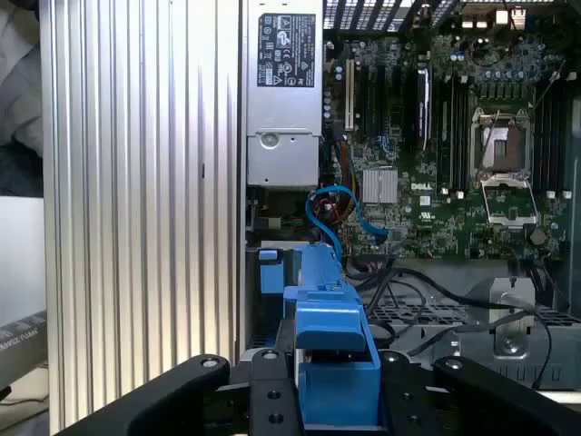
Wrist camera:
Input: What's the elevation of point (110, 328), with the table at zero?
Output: 0.0 inches.
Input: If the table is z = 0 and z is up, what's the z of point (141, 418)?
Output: 15.8 inches.
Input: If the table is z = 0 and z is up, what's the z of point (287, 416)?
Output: 15.8 inches.
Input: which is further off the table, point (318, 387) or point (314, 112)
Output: Point (318, 387).
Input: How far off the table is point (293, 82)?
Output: 6.5 inches.
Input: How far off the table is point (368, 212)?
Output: 0.7 inches.
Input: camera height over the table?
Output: 18.9 inches.
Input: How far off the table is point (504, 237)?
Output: 0.6 inches.
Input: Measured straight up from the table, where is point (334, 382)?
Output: 15.0 inches.
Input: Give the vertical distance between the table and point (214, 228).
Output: 0.0 inches.
